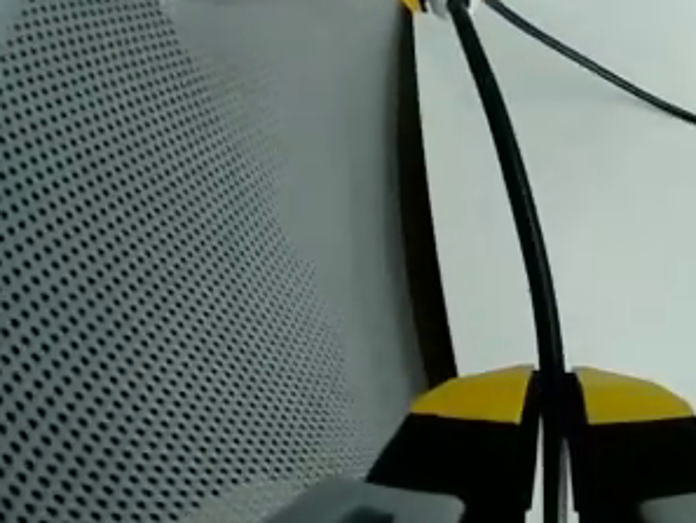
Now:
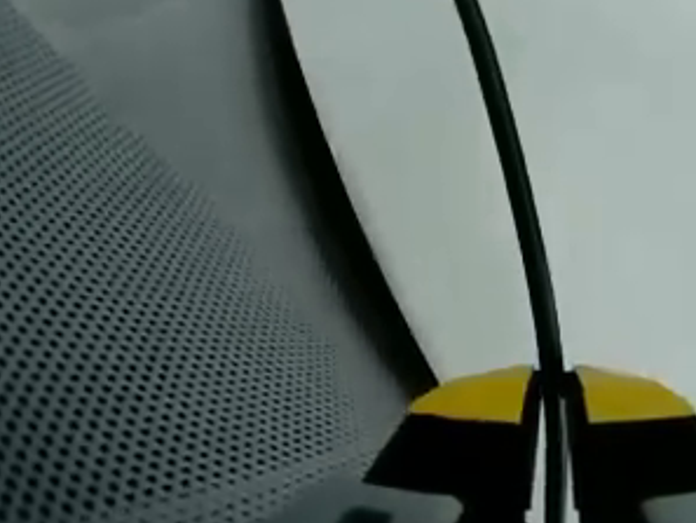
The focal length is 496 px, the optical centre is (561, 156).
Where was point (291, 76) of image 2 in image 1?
[421, 178]
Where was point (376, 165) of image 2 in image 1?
[492, 306]
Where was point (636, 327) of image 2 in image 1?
hidden
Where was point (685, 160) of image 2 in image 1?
out of view
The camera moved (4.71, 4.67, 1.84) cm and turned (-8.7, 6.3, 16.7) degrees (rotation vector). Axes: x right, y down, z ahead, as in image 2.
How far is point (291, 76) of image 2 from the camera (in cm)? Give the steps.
Same point in image 1: (421, 178)
Lens distortion: too large to triangulate
Estimated depth ≈ 26.4 cm
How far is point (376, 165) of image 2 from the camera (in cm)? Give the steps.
Same point in image 1: (492, 306)
Lens distortion: too large to triangulate
Estimated depth ≈ 23.3 cm
